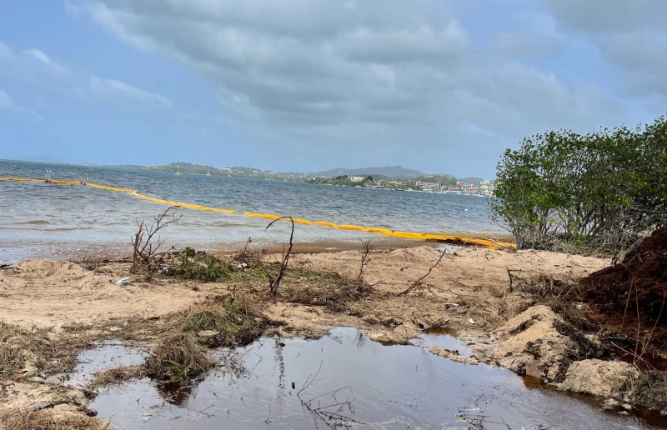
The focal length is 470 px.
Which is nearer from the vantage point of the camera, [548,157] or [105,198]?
[548,157]

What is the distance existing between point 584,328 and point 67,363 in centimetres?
623

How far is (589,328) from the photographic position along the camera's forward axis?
6.38 m

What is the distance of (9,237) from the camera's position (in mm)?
13125

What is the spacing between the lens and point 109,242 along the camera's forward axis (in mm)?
13406

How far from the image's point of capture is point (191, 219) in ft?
70.2

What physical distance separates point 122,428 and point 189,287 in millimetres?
4440

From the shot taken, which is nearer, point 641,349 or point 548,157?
point 641,349

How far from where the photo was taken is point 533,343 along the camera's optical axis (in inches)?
218

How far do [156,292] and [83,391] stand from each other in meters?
3.42

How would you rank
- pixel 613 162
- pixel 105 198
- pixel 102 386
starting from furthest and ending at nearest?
pixel 105 198
pixel 613 162
pixel 102 386

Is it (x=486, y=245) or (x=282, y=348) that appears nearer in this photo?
(x=282, y=348)

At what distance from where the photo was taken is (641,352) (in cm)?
544

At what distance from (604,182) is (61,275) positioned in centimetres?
1388

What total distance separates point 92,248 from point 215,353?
8.63 meters

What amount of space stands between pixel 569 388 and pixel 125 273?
703cm

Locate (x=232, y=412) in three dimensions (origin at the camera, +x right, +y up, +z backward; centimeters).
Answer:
(-83, -162, -386)

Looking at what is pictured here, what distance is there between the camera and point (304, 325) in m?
6.23

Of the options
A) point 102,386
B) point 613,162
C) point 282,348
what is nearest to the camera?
point 102,386

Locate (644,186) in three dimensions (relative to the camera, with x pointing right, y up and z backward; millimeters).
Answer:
(8461, 784, -12805)

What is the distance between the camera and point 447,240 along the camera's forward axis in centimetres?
1916

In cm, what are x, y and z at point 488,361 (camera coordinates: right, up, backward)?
(180, -169, -543)

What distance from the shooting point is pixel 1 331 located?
449cm
